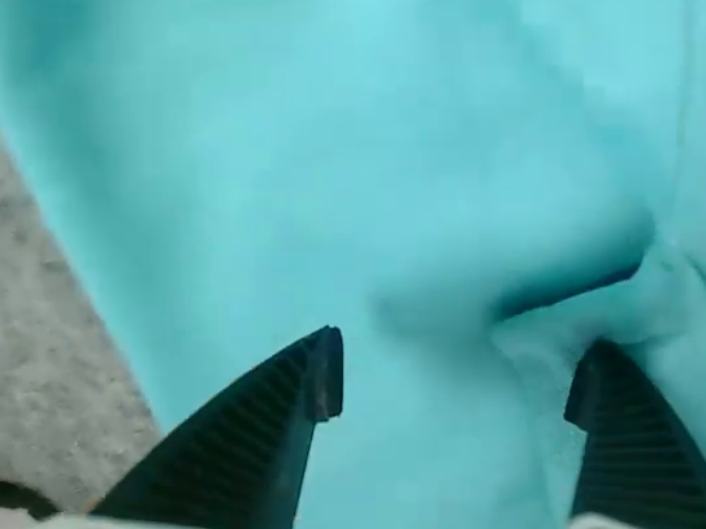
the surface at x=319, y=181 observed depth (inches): 5.2
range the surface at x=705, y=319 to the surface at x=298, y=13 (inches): 3.9
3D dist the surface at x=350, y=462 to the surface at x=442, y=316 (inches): 2.6
